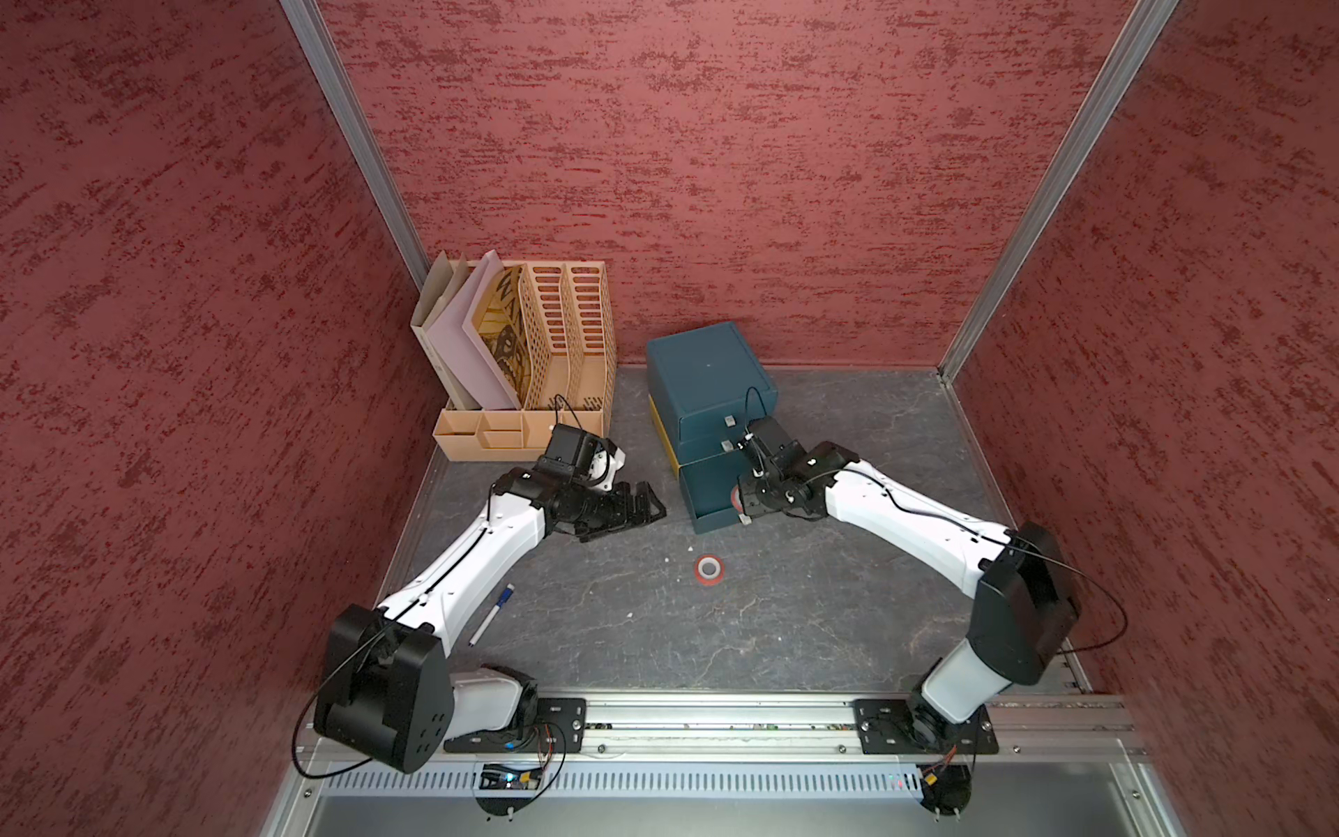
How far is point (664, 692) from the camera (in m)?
0.81
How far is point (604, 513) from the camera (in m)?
0.72
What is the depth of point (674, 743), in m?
0.74
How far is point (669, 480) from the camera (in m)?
1.03
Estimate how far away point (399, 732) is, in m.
0.41
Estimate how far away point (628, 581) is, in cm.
89.9
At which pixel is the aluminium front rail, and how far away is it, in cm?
(625, 727), 76.5 cm
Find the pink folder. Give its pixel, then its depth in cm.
(476, 386), 100.7 cm
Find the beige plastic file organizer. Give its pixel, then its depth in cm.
(561, 376), 119.5 cm
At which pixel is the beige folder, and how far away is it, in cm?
(456, 398), 101.0 cm
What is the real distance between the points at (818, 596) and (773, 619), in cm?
9.1
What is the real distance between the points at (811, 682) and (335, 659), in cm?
66.1
